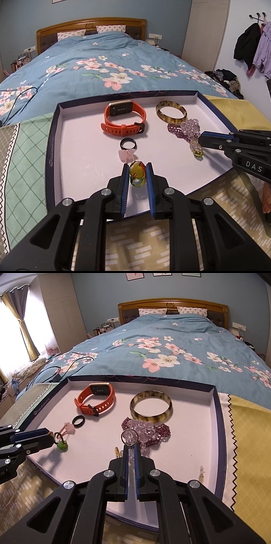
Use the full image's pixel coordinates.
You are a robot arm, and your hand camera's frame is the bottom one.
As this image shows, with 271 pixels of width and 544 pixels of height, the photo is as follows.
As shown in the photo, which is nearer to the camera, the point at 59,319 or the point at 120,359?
the point at 120,359

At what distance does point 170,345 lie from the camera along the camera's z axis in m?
0.617

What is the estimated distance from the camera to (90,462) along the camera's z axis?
0.139 metres

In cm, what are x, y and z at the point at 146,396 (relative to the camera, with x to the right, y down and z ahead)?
(1.8, -1.9, 20.8)

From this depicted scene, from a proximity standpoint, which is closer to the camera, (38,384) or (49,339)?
(38,384)

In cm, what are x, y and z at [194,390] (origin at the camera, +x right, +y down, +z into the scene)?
(9.1, -2.9, 18.2)

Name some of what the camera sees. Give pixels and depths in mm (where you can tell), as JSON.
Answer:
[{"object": "purple beads", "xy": [150, 429], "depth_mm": 139}, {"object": "thin gold ring", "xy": [129, 437]}]

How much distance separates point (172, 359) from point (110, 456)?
0.442m

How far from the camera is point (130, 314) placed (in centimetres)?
175.9

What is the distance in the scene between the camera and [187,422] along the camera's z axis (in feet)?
0.530

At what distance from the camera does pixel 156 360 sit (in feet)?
1.466

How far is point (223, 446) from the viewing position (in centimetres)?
10.1

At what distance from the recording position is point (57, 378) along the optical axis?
0.612m

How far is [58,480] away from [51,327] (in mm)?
2559

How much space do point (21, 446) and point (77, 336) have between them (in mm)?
2847

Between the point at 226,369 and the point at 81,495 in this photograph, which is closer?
the point at 81,495

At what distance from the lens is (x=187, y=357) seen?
49.0 centimetres

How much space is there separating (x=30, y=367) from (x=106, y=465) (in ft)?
7.496
